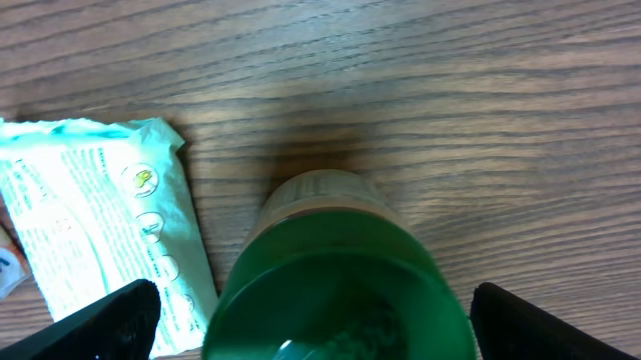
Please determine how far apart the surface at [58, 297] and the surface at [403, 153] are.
6.4 inches
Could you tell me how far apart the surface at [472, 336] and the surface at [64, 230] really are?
6.0 inches
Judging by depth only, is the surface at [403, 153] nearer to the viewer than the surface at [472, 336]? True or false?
false
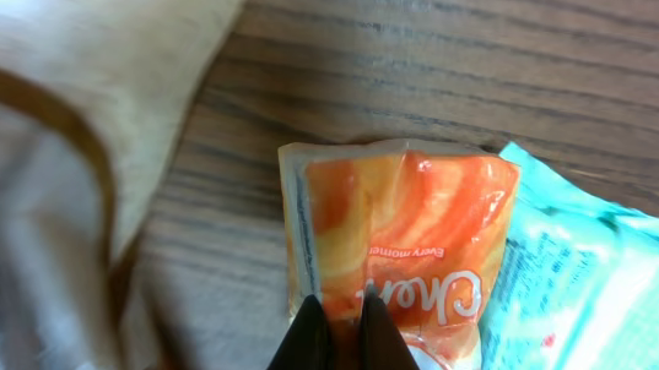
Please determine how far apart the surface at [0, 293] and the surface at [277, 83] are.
3.0 inches
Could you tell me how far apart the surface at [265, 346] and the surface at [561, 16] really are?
5.2 inches
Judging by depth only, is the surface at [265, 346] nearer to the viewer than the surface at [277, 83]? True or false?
false
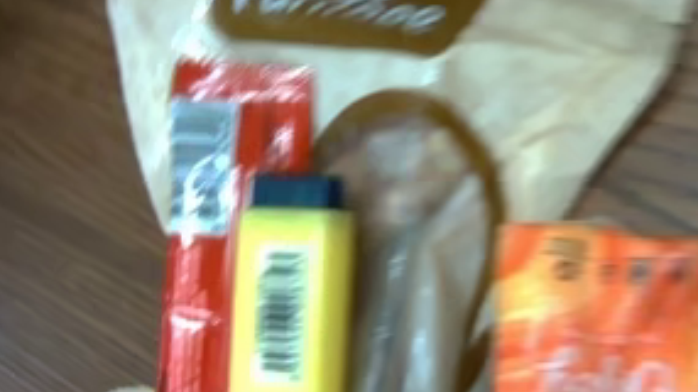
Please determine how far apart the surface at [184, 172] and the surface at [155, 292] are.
3.3 inches
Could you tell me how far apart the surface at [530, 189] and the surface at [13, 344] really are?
8.0 inches
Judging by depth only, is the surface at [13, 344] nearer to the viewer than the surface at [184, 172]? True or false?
false
